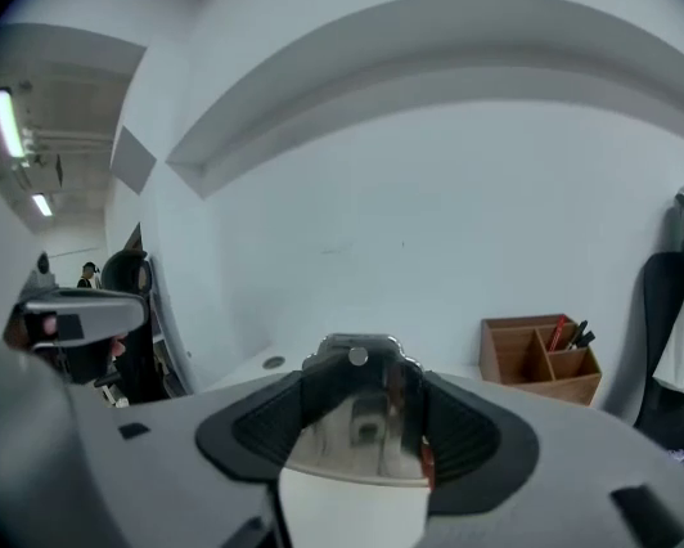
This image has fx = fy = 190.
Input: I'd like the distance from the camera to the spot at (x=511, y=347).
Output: 0.298 m.
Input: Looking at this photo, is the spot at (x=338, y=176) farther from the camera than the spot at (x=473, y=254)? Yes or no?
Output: Yes.
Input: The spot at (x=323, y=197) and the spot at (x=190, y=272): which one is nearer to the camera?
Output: The spot at (x=323, y=197).
